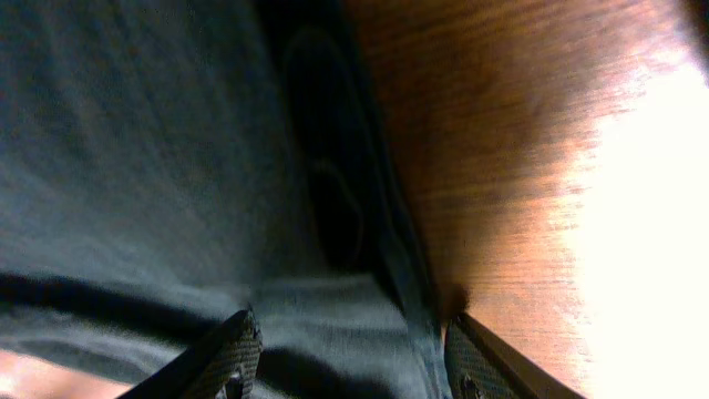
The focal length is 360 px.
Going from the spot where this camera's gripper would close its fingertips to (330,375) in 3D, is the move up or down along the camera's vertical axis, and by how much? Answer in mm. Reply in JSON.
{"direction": "down", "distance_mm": 21}

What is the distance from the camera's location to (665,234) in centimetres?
6.4

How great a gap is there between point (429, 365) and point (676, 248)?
0.065 m

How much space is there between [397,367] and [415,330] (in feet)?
0.055

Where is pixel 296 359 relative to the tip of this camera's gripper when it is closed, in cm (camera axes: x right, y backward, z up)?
(-1.7, -2.0, -1.7)

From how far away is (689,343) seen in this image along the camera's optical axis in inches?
2.96

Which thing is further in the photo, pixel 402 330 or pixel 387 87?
pixel 402 330

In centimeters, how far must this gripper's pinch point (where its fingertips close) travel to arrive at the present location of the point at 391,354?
1.6

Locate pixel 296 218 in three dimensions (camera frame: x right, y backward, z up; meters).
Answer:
(-0.013, -0.084, -0.005)

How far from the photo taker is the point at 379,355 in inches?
4.03

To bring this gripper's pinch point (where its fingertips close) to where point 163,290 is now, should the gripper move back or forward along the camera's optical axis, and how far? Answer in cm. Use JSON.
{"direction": "forward", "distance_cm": 3.0}

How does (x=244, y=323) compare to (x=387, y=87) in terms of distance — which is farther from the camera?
(x=244, y=323)

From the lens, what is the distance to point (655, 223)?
2.50 inches

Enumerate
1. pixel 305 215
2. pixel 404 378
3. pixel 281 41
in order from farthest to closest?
pixel 404 378, pixel 305 215, pixel 281 41

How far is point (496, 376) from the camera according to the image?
0.066 metres

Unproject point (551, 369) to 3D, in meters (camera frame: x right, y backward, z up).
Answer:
(0.053, -0.094, -0.045)

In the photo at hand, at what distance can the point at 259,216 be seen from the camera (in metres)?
0.088

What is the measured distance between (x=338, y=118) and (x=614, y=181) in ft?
0.164

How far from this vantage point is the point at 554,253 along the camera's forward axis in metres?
0.074

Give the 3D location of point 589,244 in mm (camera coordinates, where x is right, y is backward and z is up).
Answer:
(47, -70, -9)

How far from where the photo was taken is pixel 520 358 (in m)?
0.067

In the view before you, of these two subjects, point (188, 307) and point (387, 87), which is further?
point (188, 307)

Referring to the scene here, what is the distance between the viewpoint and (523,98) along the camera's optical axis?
0.059 m

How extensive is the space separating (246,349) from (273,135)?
0.178ft

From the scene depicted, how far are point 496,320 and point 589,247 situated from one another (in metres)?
0.031

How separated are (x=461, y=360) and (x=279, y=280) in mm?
50

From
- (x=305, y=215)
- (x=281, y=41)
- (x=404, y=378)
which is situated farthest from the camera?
(x=404, y=378)
